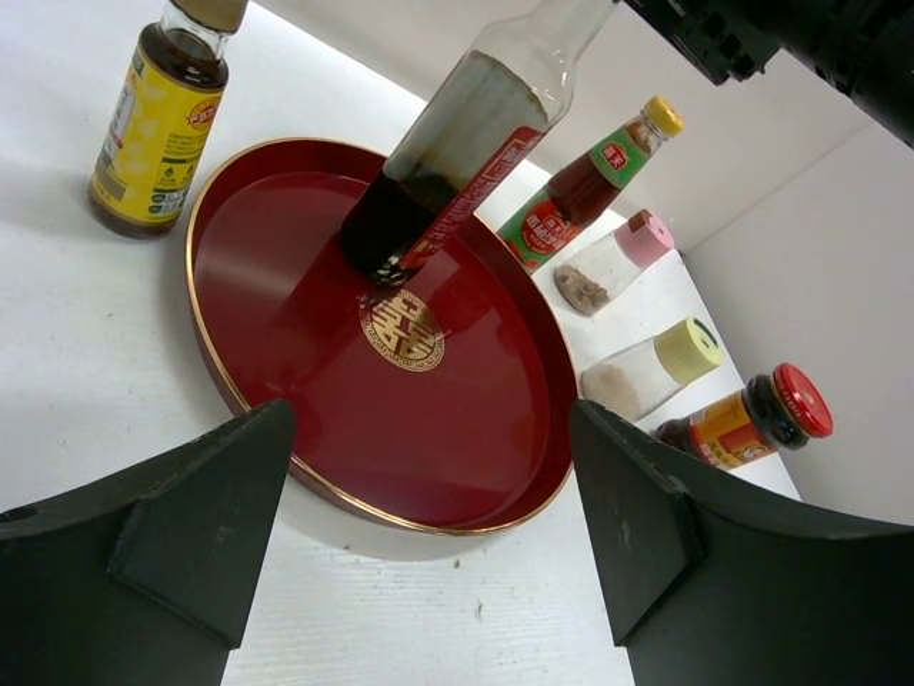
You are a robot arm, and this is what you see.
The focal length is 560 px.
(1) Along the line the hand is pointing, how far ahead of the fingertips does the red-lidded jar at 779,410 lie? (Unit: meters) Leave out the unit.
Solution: 0.159
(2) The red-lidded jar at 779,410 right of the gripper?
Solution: Yes
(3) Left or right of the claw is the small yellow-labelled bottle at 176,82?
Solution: left
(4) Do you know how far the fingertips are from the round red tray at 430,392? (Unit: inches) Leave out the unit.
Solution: 8.9
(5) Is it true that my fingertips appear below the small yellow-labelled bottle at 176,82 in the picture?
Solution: Yes
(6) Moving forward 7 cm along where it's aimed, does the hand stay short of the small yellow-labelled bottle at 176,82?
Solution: Yes
